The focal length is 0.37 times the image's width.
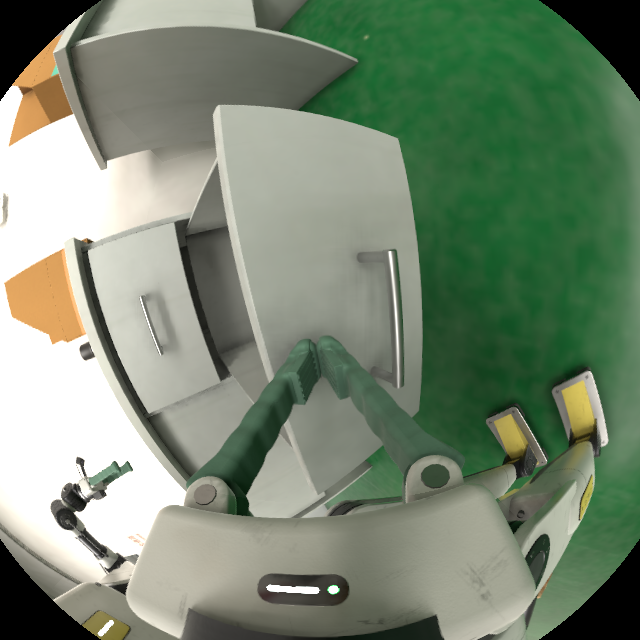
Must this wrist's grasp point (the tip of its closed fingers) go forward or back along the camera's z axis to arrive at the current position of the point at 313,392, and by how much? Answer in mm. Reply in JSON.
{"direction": "forward", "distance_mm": 26}

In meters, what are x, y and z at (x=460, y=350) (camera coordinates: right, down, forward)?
(0.357, 0.077, 0.517)

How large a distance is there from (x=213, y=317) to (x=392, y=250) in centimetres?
61.3

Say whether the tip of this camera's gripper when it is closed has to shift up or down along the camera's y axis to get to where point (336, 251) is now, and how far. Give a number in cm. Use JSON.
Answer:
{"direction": "up", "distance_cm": 8.4}

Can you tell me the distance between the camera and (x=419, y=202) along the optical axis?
0.474 metres

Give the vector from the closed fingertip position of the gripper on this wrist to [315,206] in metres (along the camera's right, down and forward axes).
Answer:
(-0.003, -0.116, -0.005)

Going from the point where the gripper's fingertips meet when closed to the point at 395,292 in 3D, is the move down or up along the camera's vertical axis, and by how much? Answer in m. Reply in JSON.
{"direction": "up", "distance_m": 0.049}

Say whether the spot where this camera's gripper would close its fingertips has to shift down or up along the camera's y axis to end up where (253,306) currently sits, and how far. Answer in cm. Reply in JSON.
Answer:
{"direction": "up", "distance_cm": 3.6}

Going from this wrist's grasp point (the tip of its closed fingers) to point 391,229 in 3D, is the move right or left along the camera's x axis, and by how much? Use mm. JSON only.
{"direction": "right", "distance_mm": 77}

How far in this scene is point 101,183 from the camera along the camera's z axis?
0.631 m

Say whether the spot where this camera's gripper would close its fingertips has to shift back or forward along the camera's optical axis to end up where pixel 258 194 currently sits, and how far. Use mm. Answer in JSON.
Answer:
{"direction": "back", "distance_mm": 33}

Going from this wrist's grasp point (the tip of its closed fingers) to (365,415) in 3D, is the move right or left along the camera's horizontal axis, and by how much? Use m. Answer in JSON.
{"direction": "right", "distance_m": 0.024}

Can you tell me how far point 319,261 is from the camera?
7.13 inches

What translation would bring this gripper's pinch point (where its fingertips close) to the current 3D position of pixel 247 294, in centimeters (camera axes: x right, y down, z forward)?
(-4.9, -4.4, -2.1)

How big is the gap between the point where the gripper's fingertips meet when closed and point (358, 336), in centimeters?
6.2

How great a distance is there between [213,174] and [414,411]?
0.434m

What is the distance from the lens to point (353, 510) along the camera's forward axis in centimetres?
23.4

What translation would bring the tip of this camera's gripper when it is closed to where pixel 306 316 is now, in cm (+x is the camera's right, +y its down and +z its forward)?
(-1.0, -3.0, 0.8)

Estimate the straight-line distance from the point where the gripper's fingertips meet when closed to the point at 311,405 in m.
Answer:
0.058

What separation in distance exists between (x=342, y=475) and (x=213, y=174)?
0.400 metres
